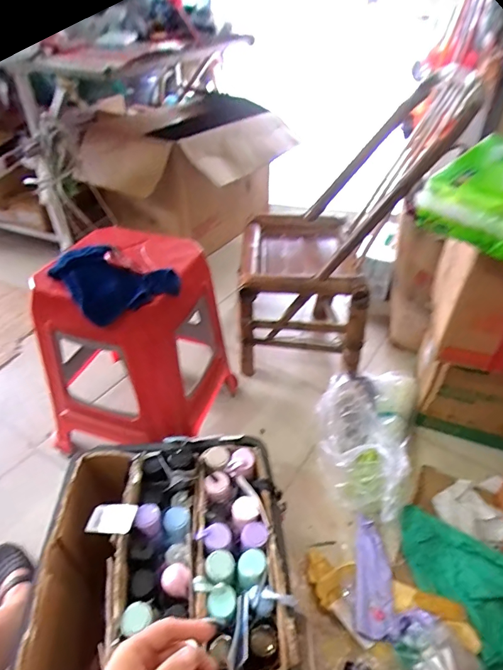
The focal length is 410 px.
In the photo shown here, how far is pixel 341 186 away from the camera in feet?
3.904

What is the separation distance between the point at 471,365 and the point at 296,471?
47.9cm

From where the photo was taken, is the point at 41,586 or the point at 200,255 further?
the point at 200,255

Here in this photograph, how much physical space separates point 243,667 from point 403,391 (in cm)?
76.8

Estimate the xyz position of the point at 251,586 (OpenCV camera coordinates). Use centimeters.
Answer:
(0.0, 35.3, 57.3)

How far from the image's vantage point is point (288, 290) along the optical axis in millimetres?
1031

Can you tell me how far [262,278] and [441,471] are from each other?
0.660 meters

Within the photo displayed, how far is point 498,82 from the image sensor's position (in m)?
1.597

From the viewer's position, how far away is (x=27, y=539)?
2.851 ft

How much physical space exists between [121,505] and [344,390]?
0.585 meters

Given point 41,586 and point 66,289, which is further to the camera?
point 66,289

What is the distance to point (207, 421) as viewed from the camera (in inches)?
41.69

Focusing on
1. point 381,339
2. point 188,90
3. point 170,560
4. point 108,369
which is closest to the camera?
point 170,560

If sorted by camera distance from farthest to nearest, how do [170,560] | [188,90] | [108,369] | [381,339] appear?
1. [188,90]
2. [381,339]
3. [108,369]
4. [170,560]

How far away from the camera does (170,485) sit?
2.234 ft

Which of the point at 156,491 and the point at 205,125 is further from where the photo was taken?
the point at 205,125

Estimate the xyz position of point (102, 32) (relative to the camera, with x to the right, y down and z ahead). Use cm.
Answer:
(-42.2, -85.9, 115.7)

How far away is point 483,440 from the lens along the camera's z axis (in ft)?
3.568

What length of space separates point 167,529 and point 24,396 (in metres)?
0.730

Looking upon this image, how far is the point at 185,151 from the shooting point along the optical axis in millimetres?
1373

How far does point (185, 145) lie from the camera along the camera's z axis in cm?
136.6

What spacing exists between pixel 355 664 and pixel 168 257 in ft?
2.640

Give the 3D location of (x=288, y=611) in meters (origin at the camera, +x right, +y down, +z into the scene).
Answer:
(0.050, 0.368, 0.542)
